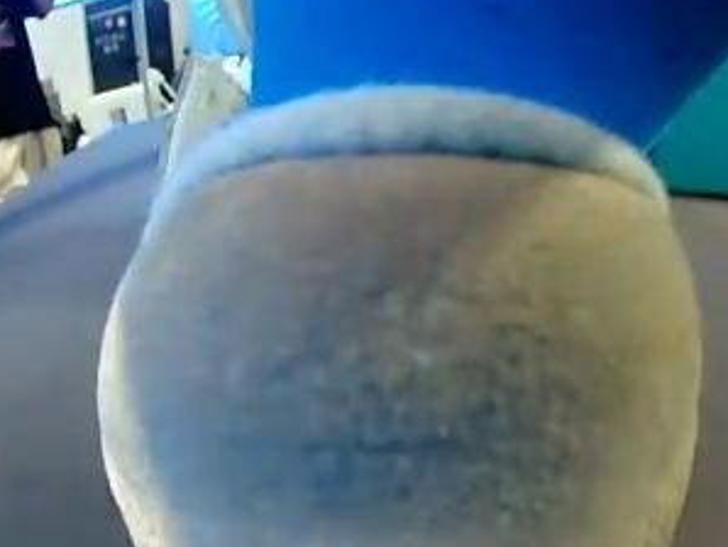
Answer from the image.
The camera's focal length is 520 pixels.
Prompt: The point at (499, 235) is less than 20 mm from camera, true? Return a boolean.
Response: False

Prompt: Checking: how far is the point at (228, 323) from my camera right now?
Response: Around 49 mm.

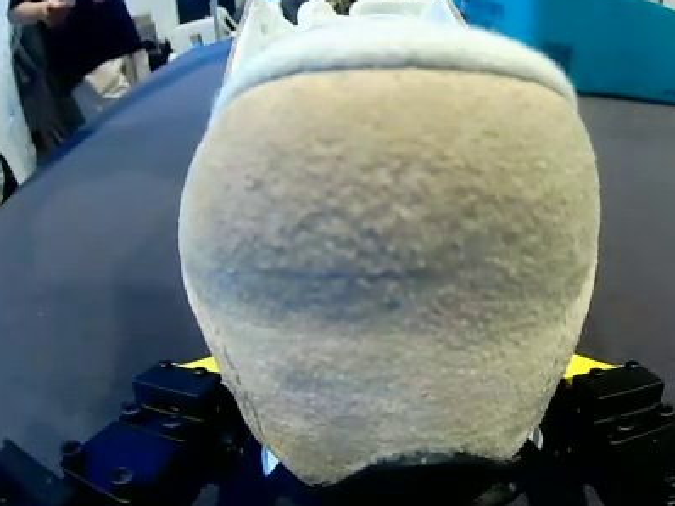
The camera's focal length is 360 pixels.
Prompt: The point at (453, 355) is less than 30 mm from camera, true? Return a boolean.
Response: False

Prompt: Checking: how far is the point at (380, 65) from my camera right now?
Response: Around 43 mm.

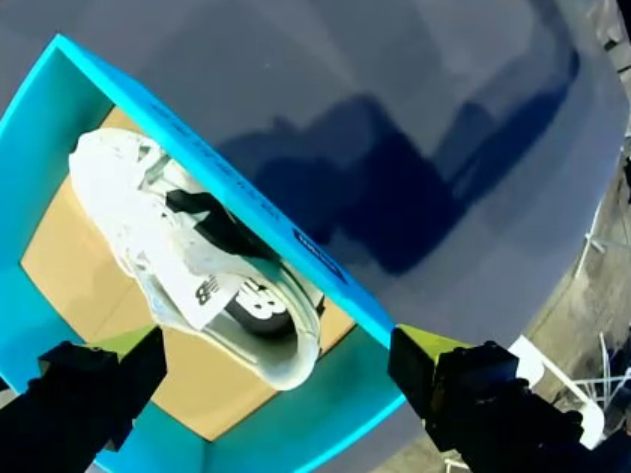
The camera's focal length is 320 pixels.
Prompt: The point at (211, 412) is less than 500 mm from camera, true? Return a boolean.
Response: True

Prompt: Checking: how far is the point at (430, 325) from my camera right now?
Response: Around 362 mm.

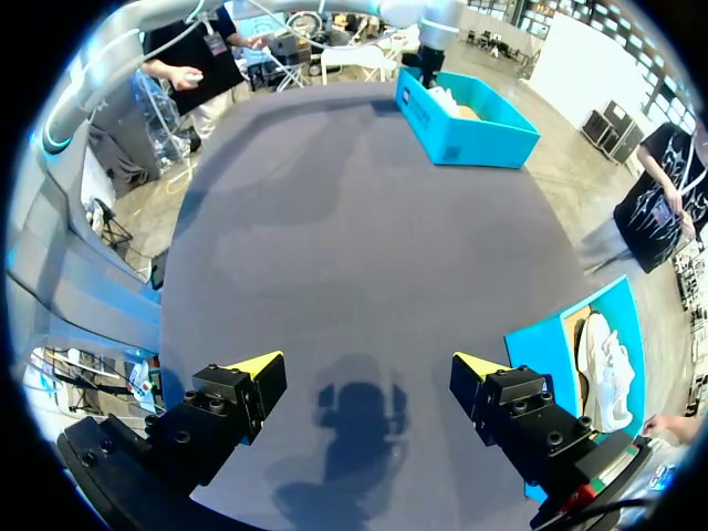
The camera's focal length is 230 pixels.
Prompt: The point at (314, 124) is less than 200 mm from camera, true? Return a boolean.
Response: False

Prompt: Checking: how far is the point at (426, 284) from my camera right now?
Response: Around 381 mm.

